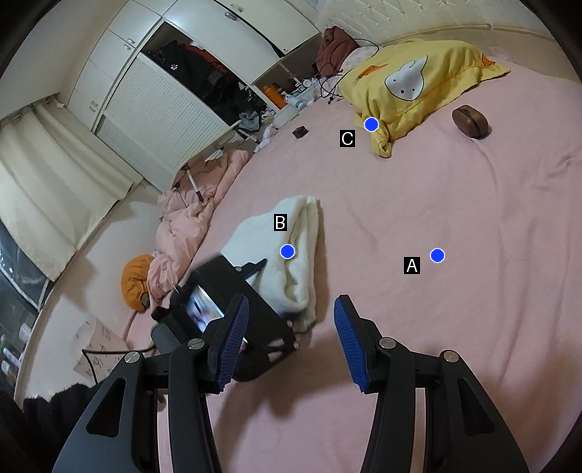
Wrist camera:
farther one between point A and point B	point B
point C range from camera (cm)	40.4
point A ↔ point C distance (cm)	33.5
